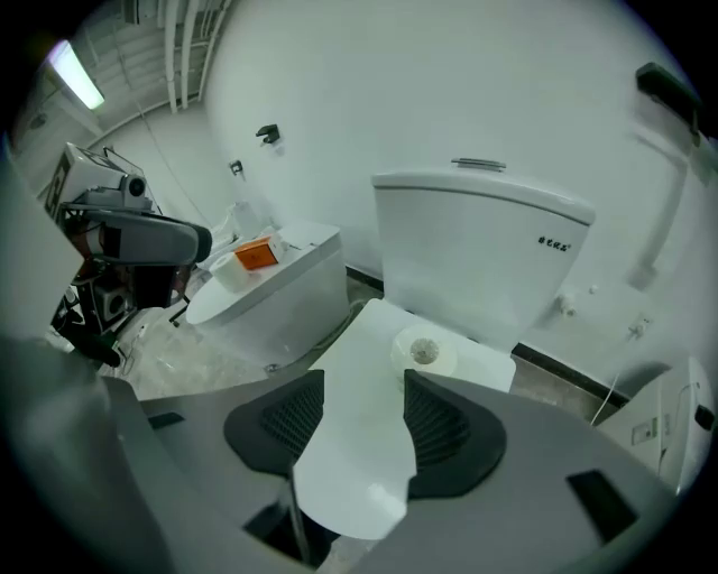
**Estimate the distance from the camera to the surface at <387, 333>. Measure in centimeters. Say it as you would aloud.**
thirty-seven centimetres

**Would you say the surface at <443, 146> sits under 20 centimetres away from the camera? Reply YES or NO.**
NO

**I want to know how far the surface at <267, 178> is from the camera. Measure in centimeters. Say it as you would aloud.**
one hundred twenty-four centimetres

